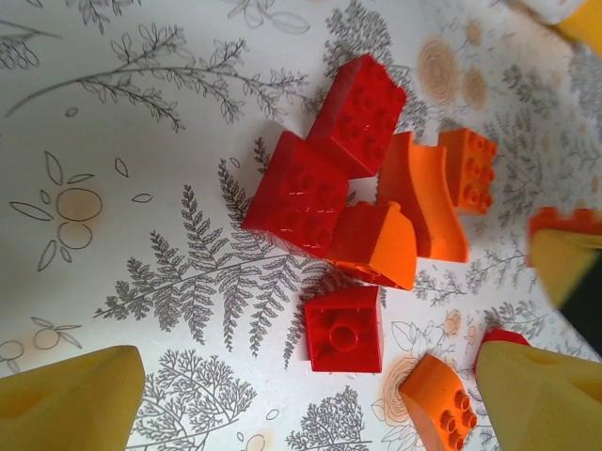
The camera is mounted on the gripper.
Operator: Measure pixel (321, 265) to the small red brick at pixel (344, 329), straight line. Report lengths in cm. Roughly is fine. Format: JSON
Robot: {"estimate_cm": 3}
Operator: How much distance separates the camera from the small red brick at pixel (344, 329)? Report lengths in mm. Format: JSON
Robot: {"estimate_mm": 167}
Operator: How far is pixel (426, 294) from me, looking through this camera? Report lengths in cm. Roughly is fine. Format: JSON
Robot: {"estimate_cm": 23}
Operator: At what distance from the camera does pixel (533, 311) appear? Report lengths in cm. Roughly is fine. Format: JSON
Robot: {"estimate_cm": 32}
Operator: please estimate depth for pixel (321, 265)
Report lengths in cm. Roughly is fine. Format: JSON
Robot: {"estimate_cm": 18}
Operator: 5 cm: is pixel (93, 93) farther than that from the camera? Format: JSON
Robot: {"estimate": true}
